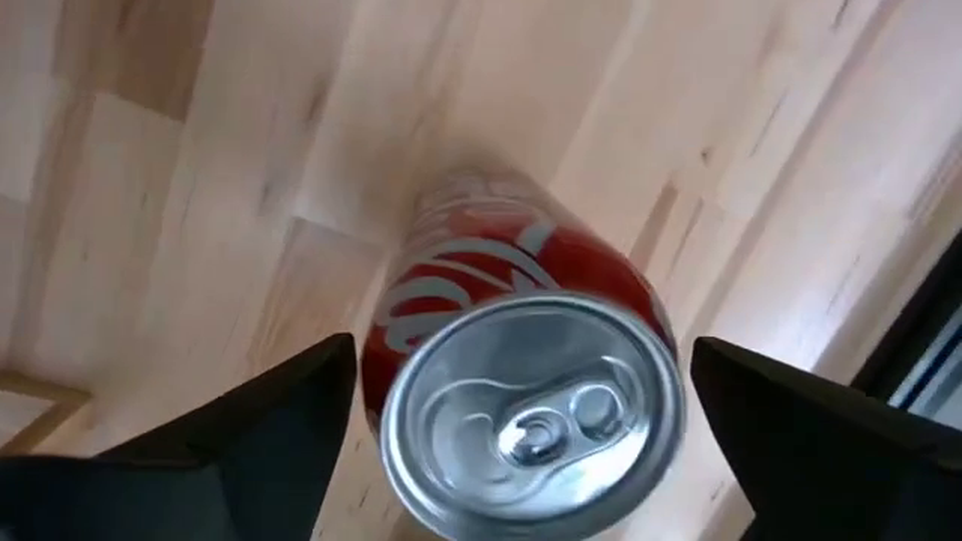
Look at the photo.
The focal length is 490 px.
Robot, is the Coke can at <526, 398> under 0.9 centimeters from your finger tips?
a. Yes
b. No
b. No
